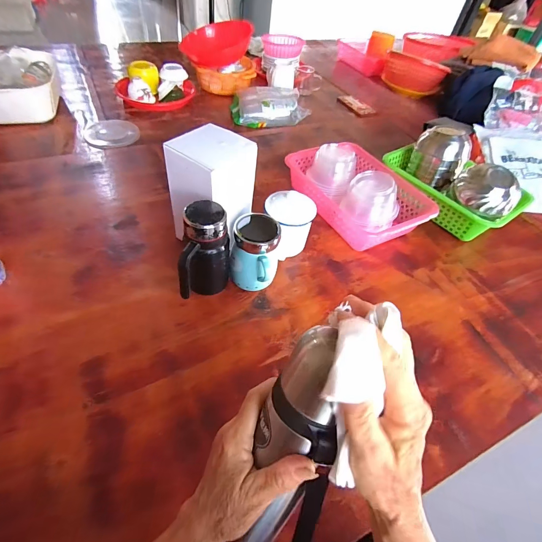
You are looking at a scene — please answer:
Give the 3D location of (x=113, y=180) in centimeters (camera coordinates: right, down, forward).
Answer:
(-37.0, -21.1, 73.7)

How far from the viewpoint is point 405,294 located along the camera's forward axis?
2.008 ft

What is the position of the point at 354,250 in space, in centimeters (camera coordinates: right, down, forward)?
(17.4, -4.2, 67.8)

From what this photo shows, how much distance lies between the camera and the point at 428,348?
0.55m

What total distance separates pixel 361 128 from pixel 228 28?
1.795ft

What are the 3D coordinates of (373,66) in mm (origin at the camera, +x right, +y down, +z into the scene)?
(431, -862, 1370)

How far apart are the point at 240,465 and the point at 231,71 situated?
1.22 meters

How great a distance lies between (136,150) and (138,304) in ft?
1.68

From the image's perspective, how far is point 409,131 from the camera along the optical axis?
1.09m

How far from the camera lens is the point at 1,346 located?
1.522 ft

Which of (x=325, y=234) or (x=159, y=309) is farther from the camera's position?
(x=325, y=234)

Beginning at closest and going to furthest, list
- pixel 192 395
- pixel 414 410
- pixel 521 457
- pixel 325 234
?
pixel 414 410 → pixel 192 395 → pixel 325 234 → pixel 521 457

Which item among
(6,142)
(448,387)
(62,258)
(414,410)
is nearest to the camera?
(414,410)

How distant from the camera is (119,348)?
1.567ft

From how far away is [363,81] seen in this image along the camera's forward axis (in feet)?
4.36

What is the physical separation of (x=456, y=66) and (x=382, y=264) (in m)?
1.04

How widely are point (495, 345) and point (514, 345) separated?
40 millimetres

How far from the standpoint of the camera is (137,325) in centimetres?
50.9

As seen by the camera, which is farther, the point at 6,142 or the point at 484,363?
the point at 6,142

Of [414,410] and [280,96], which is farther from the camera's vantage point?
[280,96]

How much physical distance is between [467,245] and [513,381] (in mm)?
318

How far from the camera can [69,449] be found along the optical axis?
383 mm

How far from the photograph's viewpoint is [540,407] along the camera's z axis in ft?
1.61
